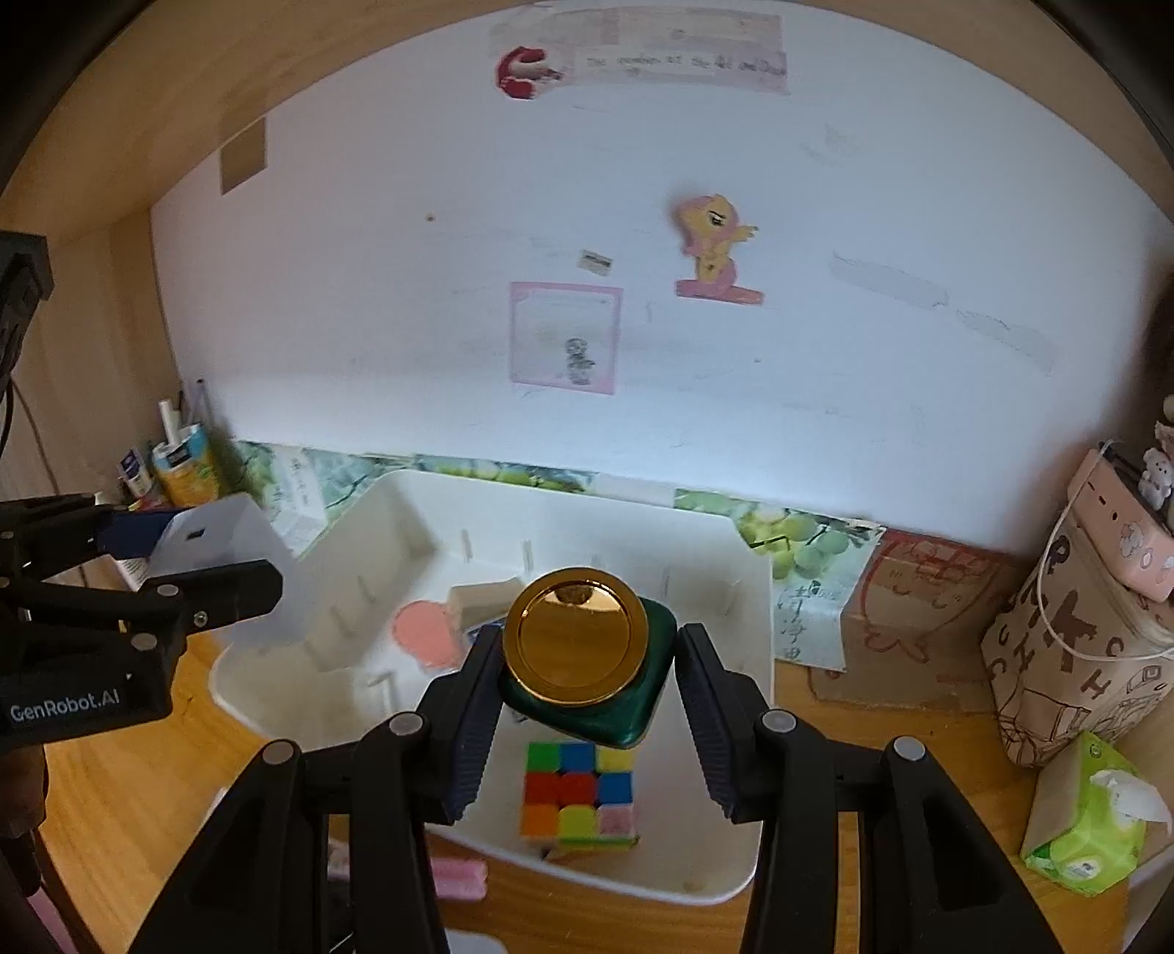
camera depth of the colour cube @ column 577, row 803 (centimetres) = 18.7
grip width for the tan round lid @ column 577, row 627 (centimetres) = 3.0
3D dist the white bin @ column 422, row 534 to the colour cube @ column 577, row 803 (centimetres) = 28.3
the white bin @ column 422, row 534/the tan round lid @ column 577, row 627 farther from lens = white bin
